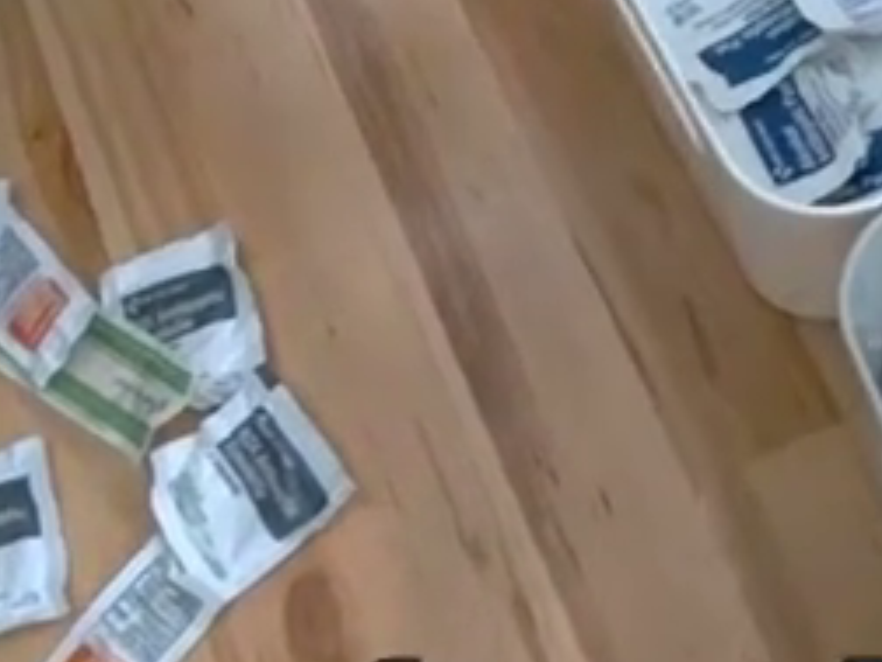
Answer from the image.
Moving sideways at a steady speed, the white sachet at (250, 481) would exit the picture quickest by heading which way, right or left? left
If the goal is to get the white sachet at (250, 481) farther from the photo's vertical midline, should I tap its left or right side? right
